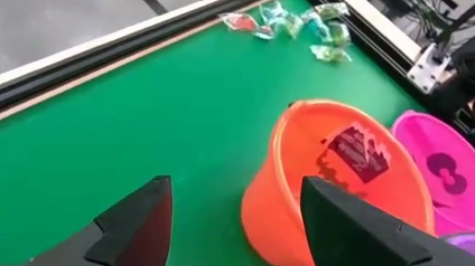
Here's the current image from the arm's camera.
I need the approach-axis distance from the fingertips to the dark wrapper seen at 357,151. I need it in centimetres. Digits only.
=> 26.3
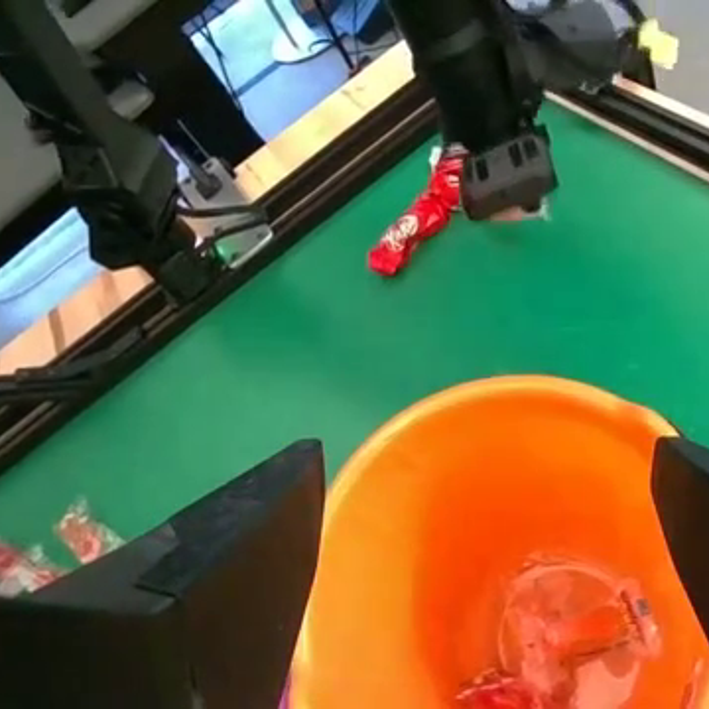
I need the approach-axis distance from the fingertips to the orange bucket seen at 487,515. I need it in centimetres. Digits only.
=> 17.5
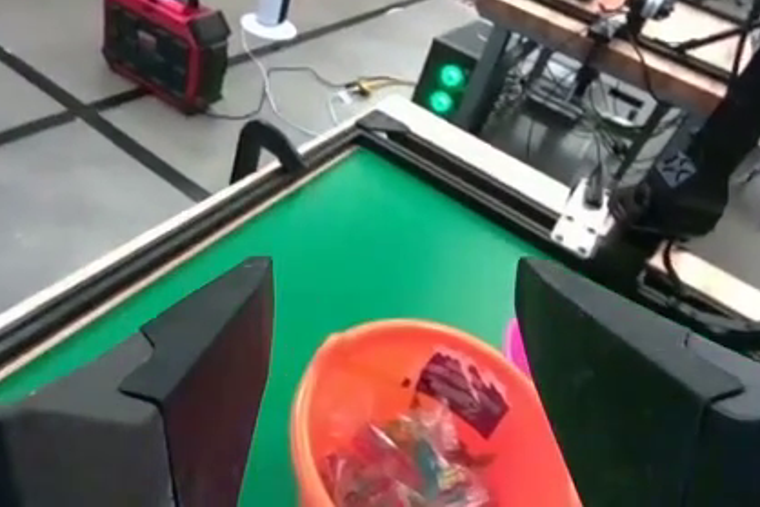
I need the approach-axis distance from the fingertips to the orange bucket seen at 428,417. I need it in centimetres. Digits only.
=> 21.9
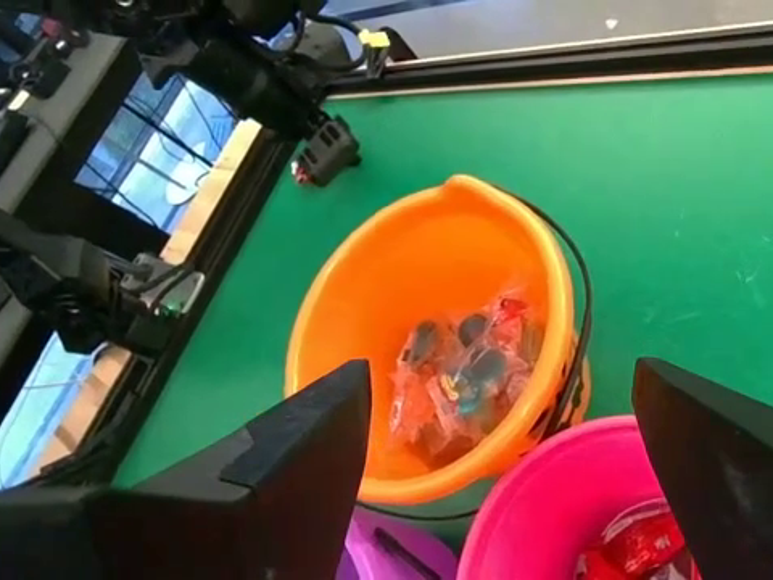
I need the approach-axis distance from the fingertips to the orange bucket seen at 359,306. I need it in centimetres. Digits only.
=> 20.8
